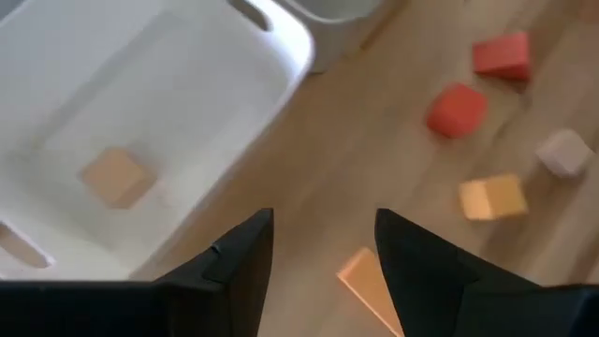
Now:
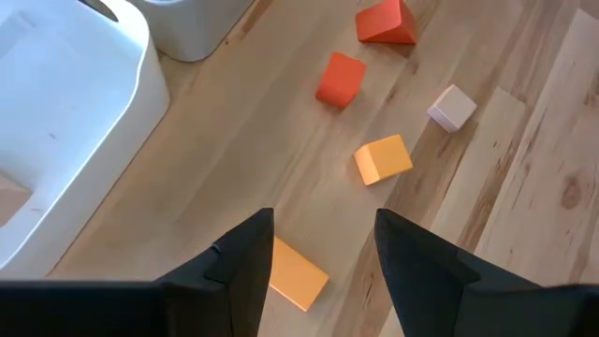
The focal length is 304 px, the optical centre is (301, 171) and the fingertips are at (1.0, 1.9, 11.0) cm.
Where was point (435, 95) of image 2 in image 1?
[546, 136]
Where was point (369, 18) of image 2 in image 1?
[487, 51]
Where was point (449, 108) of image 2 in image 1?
[565, 152]
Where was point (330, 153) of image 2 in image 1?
[435, 183]
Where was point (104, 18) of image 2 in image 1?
[252, 27]
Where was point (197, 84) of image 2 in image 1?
[313, 96]
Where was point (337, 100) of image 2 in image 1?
[451, 131]
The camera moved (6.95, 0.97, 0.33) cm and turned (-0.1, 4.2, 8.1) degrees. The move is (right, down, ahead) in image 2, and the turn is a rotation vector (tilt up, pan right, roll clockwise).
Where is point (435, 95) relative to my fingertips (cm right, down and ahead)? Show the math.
Same point in image 1: (546, 136)
Lens distortion: small
With the camera's turn undone = (546, 136) rotated by (0.1, -4.2, -8.1) degrees = (505, 106)
Shift in x = 505 - 435 = 70 px
Pixels from centre = 505 - 301 = 204 px
Depth = (focal length * move right - pixels from centre * move ahead) / shift = (304 * 6.95 - 204 * 0.33) / 70 = (2112.8 - 67.32) / 70 = 2045.48 / 70 = 29.2 cm
Right of the camera = (x - centre x) * depth / focal length = (435 - 301) * 29.2 / 304 = 12.9 cm
Down from the camera = (y - centre y) * depth / focal length = (95 - 171) * 29.2 / 304 = -7.3 cm
Offset = (right, down, depth) - fingertips = (12.9, -7.3, 29.2) - (1.0, 1.9, 11.0) = (11.9, -9.2, 18.2) cm
Between the fingers? no
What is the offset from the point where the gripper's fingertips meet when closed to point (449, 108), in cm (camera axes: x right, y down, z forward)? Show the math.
Same point in image 1: (565, 152)
Lens distortion: small
With the camera's turn undone = (565, 152) rotated by (0.1, -4.2, -8.1) degrees = (523, 119)
Shift in x = 523 - 449 = 74 px
Pixels from centre = 523 - 301 = 222 px
Depth = (focal length * move right - pixels from centre * move ahead) / shift = (304 * 6.95 - 222 * 0.33) / 74 = (2112.8 - 73.26) / 74 = 2039.54 / 74 = 27.6 cm
Right of the camera ~ 13.6 cm
Down from the camera ~ -5.8 cm
Offset = (right, down, depth) - fingertips = (13.6, -5.8, 27.6) - (1.0, 1.9, 11.0) = (12.6, -7.7, 16.6) cm
Between the fingers? no
